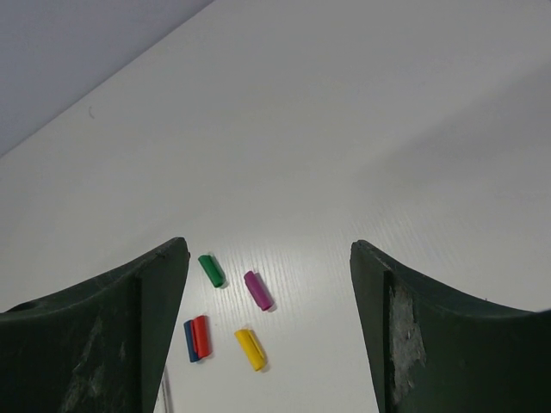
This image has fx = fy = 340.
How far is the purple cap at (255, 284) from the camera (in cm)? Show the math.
Real size ≈ 4.3 cm
Edge pixels: (248, 271), (268, 308)
Size in pixels = sqrt((268 - 248)^2 + (308 - 271)^2) = 42 px
Distance = focal length * real size / size in pixels = 340 * 4.3 / 42 = 34.8 cm
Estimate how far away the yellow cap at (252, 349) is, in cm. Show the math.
Real size ≈ 4.0 cm
Edge pixels: (241, 329), (262, 367)
Size in pixels = sqrt((262 - 241)^2 + (367 - 329)^2) = 43 px
Distance = focal length * real size / size in pixels = 340 * 4.0 / 43 = 31.6 cm
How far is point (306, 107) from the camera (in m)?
0.390
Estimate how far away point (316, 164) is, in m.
0.360
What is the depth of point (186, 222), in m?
0.420
